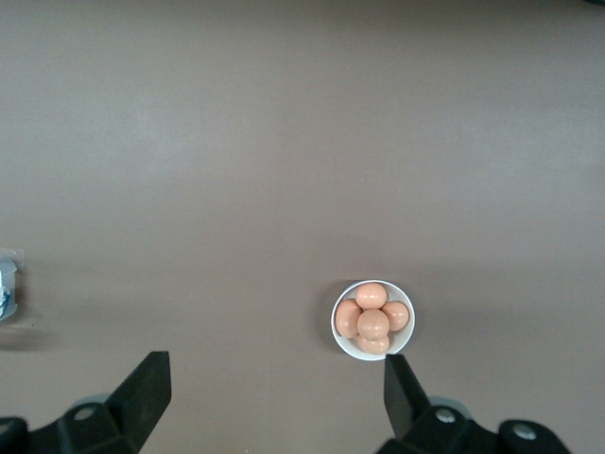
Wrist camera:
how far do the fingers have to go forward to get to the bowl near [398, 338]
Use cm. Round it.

35 cm.

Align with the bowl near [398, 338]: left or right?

Right.

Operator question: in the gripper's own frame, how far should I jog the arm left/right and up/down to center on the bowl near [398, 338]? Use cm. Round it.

15 cm to the right / 14 cm down.

